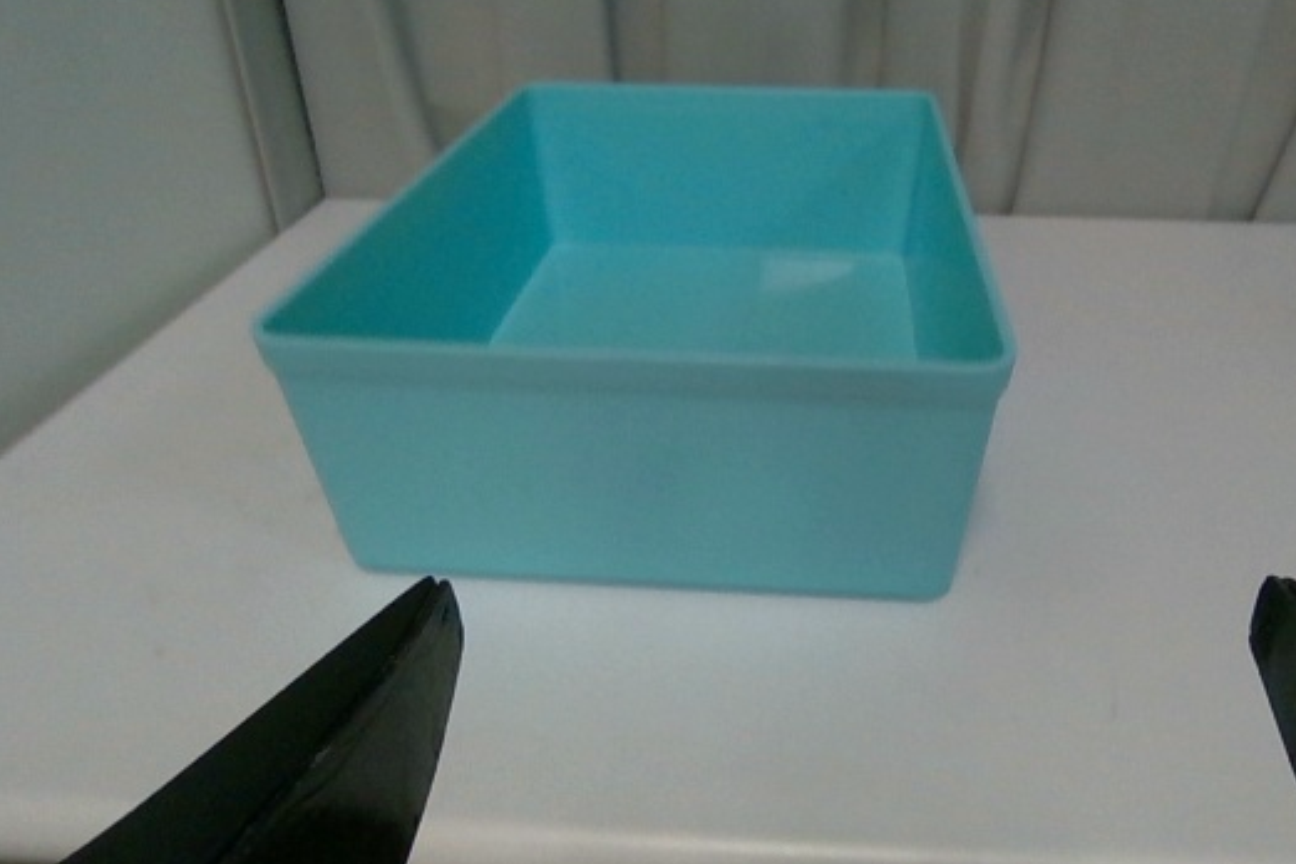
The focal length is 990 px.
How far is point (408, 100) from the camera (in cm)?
64.3
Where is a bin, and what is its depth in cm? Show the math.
Position in the image: (656, 453)
Edge pixels: (270, 313), (1014, 351)
Apparent span = √((1014 − 270)² + (351 − 313)²) = 745 px
True span ≈ 24.8 cm
Depth = focal length × true span ÷ apparent span = 990 × 24.8 ÷ 745 = 33.0 cm
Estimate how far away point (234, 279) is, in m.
0.639
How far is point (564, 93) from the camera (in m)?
0.588
